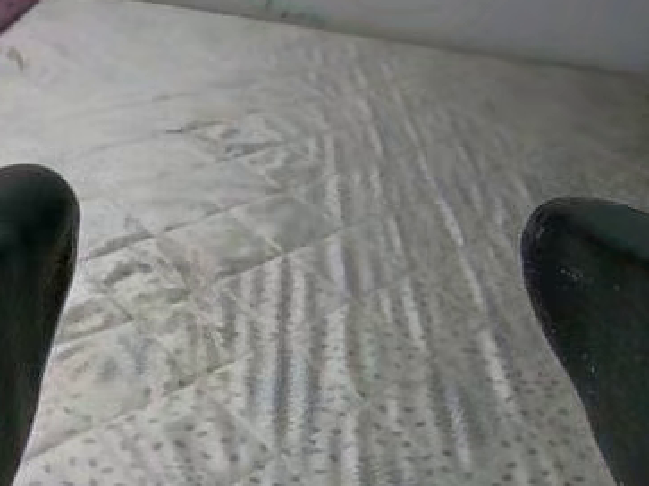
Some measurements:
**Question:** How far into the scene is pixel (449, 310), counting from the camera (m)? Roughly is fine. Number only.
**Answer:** 0.77

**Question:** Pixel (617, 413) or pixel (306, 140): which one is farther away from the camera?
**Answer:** pixel (306, 140)

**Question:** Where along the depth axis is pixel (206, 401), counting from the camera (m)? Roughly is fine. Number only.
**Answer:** 0.60

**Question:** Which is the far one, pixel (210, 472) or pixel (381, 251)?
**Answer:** pixel (381, 251)

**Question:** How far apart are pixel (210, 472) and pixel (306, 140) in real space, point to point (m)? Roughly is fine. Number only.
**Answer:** 0.57

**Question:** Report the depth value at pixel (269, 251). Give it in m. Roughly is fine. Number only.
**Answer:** 0.79

